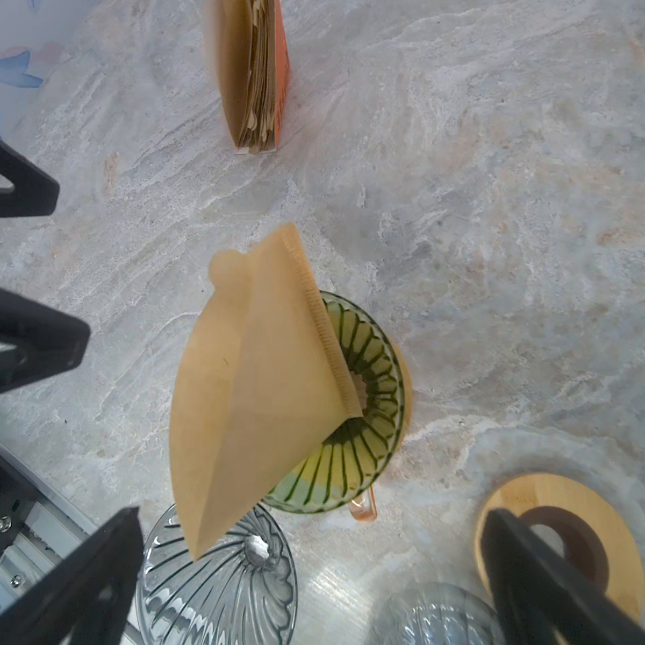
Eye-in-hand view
Query: How far does the green ribbed dripper near column 366, row 358 sit from the gripper fingertips (millimeters)? Leave out the unit.
Result: 93
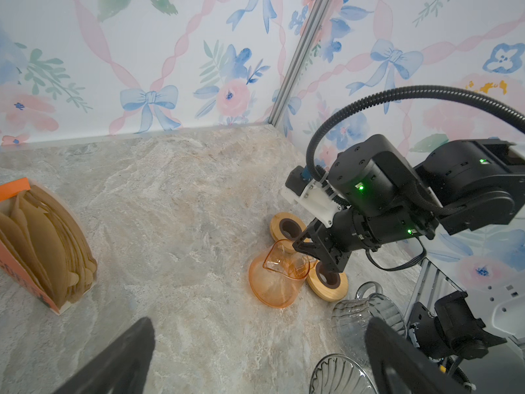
Query: How far does the cardboard box near column 0, row 190 sit from the gripper fingertips (millimeters)? Leave out the unit.
Result: 342
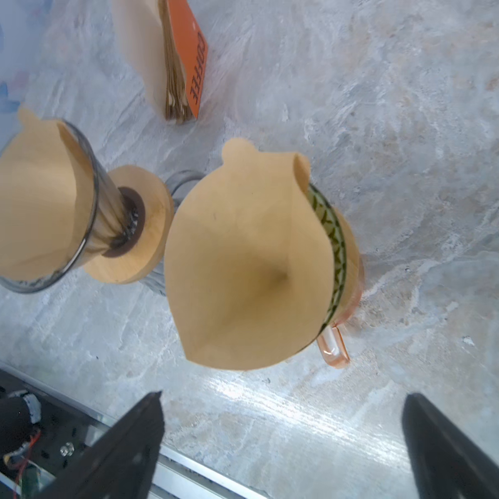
Query: How far does the coffee filter near column 247, row 255 sit from the gripper fingertips (millimeters)? Leave out the unit.
Result: 97
